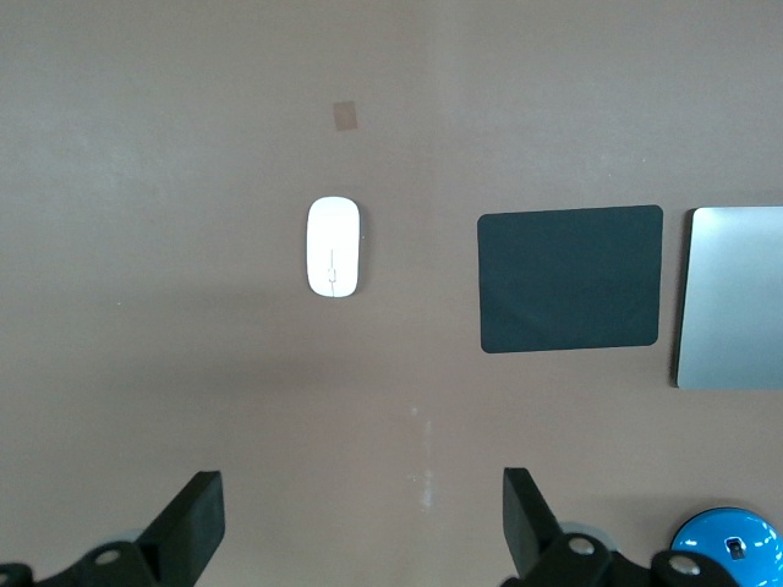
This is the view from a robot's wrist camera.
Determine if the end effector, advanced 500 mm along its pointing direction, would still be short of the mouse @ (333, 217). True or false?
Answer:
False
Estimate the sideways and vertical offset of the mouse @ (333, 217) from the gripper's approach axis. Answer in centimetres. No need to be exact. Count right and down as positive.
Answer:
[-6, -12]
